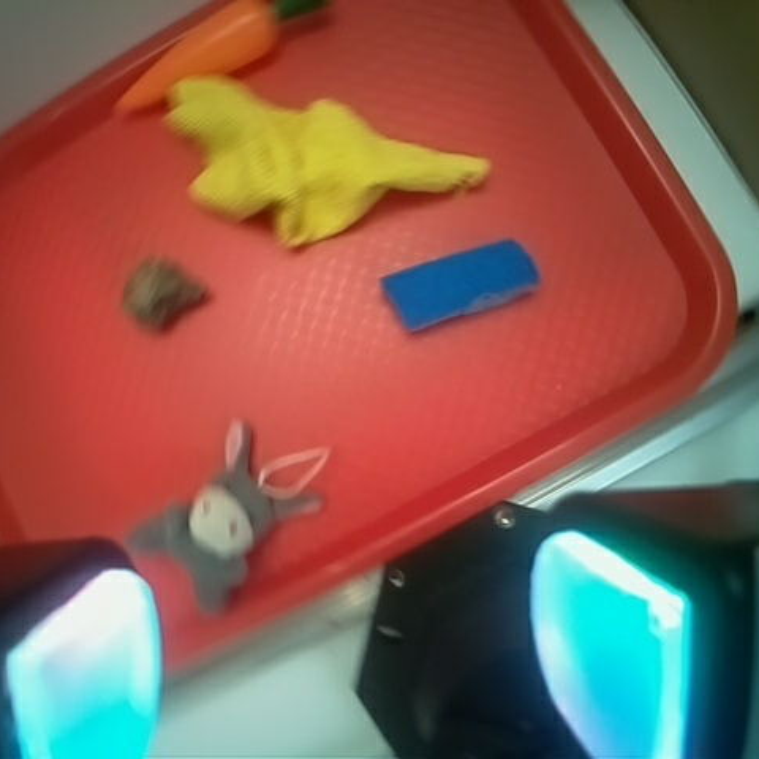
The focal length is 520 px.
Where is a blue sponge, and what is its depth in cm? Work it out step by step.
Pixel: (464, 283)
Opposite edges: (392, 306), (533, 262)
Size in pixels = √((533 − 392)² + (306 − 262)²) = 148 px
Physical size ≈ 7.1 cm
Depth = focal length × physical size ÷ size in pixels = 520 × 7.1 ÷ 148 = 24.9 cm
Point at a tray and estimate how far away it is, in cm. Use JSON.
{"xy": [46, 411], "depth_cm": 28.8}
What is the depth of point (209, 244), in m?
0.282
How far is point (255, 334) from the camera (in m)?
0.278
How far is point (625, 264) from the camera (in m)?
0.263
